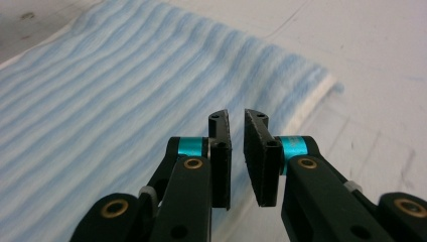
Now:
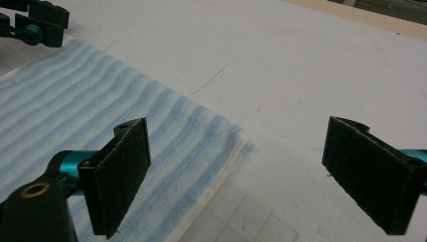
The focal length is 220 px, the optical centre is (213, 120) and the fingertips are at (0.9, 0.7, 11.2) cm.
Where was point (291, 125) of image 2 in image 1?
[381, 59]
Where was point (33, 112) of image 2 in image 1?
[101, 60]
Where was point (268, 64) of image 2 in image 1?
[342, 7]
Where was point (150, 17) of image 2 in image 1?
out of view
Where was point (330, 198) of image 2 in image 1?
out of view
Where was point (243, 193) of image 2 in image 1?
[344, 116]
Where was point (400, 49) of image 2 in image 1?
out of view
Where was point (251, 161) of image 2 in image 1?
[345, 91]
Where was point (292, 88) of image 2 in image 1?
[373, 27]
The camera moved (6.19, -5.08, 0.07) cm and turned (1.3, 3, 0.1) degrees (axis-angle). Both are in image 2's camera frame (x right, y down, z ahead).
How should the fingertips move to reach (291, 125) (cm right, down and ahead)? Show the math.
In image 1: (381, 59)
Lens distortion: small
Without the rotation = (381, 59) rotated by (-1.3, -3, -0.1) degrees = (362, 66)
Parallax in x = 362 - 291 = 71 px
Pixels from centre = 362 - 213 = 149 px
Depth = (focal length * move right - pixels from centre * move ahead) / parallax = (220 * 6.19 - 149 * 0.07) / 71 = (1361.8 - 10.43) / 71 = 1351.37 / 71 = 19.0 cm
Right of the camera = (x - centre x) * depth / focal length = (291 - 213) * 19.0 / 220 = 6.7 cm
Down from the camera = (y - centre y) * depth / focal length = (125 - 120) * 19.0 / 220 = 0.4 cm
Offset = (right, down, depth) - fingertips = (6.7, 0.4, 19.0) - (0.9, 0.7, 11.2) = (5.8, -0.3, 7.8) cm
If I closed now, would that point be between the fingertips? no
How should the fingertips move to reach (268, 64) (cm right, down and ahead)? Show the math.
In image 1: (342, 7)
Lens distortion: small
Without the rotation = (342, 7) rotated by (-1.3, -3, -0.1) degrees = (325, 16)
Parallax in x = 325 - 268 = 57 px
Pixels from centre = 325 - 213 = 112 px
Depth = (focal length * move right - pixels from centre * move ahead) / parallax = (220 * 6.19 - 112 * 0.07) / 57 = (1361.8 - 7.84) / 57 = 1353.96 / 57 = 23.8 cm
Right of the camera = (x - centre x) * depth / focal length = (268 - 213) * 23.8 / 220 = 6.0 cm
Down from the camera = (y - centre y) * depth / focal length = (64 - 120) * 23.8 / 220 = -6.1 cm
Offset = (right, down, depth) - fingertips = (6.0, -6.1, 23.8) - (0.9, 0.7, 11.2) = (5.1, -6.8, 12.6) cm
If I closed now, would that point be between the fingertips? no
